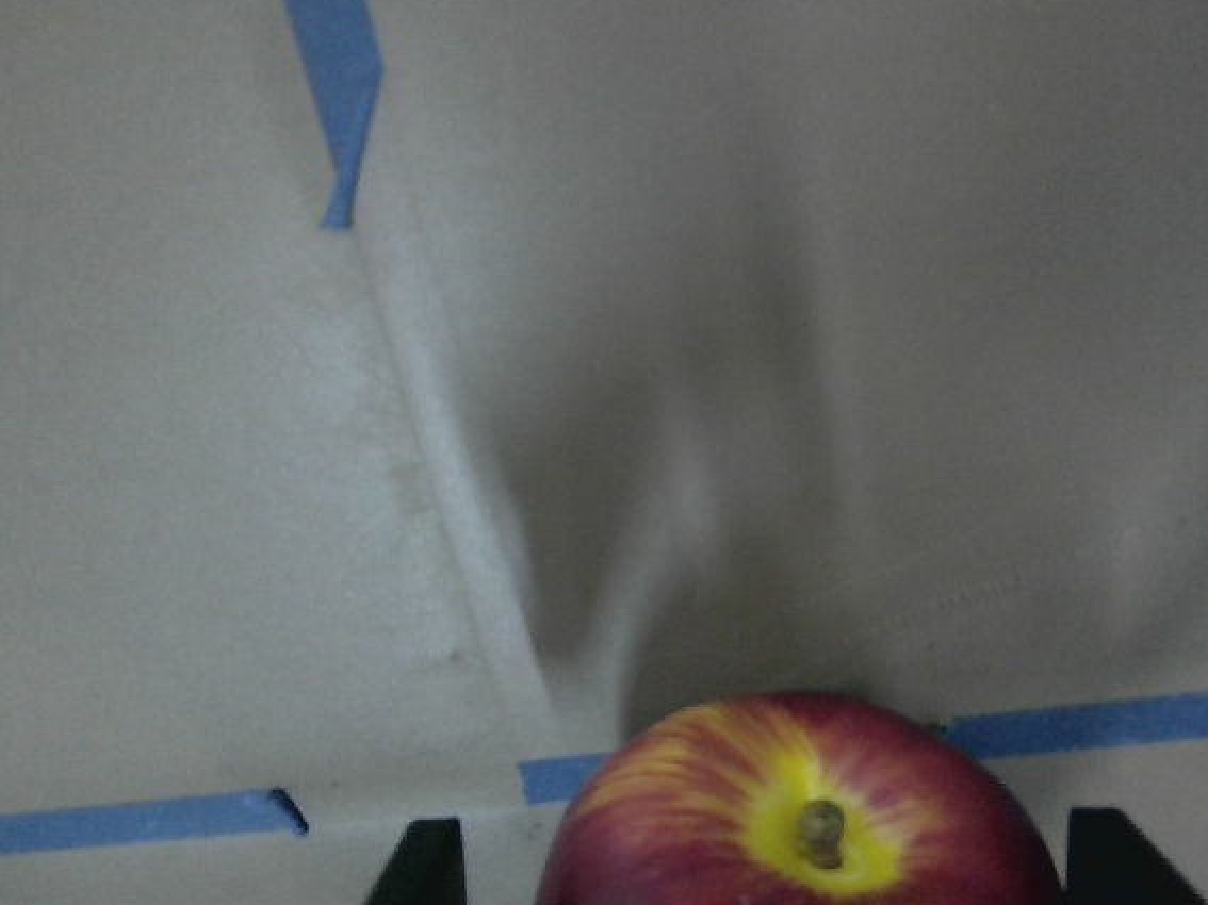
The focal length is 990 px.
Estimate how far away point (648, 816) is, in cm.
13.0
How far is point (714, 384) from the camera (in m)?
0.139
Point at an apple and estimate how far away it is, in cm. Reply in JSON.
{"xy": [774, 842], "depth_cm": 12.7}
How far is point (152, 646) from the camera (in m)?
0.164
